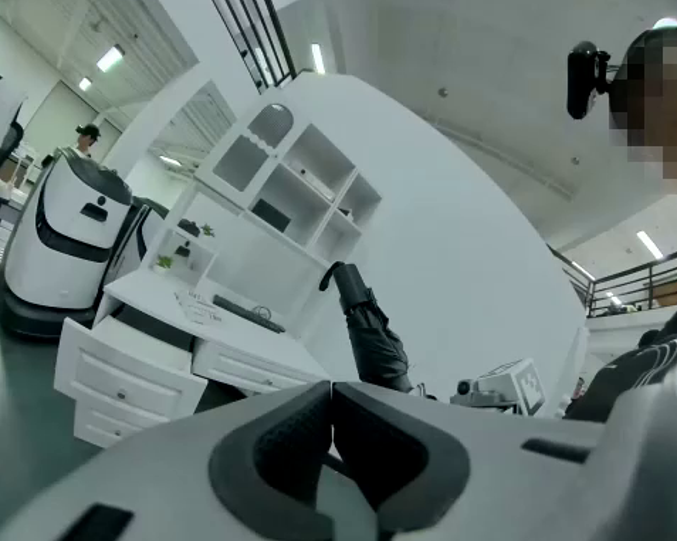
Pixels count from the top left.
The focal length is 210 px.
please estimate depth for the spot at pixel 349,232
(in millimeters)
1437 mm.
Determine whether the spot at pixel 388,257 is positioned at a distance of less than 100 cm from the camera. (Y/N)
N.
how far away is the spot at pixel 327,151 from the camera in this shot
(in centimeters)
123.6 cm.
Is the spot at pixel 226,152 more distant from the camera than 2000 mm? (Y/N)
N.
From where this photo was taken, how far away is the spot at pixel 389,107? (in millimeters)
2079 mm.
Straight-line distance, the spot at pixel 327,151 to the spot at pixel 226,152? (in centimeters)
61.0 cm.
